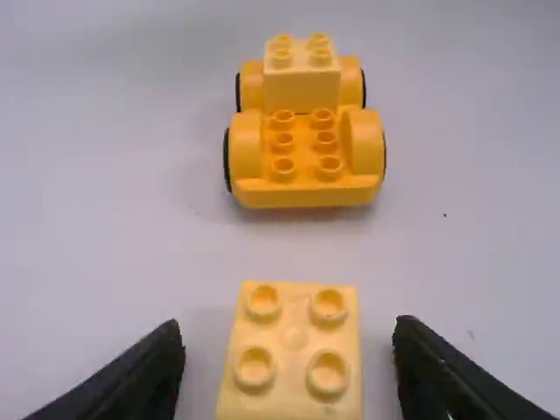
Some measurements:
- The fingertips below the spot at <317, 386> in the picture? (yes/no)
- No.
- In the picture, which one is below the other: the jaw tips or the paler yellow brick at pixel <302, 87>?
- The jaw tips.
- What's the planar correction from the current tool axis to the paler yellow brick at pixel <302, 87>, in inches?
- Right by 0.2 in; up by 2.3 in.
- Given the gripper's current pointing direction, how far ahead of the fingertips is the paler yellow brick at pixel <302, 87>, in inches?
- 3.0 in.
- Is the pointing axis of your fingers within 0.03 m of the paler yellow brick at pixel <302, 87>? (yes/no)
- no
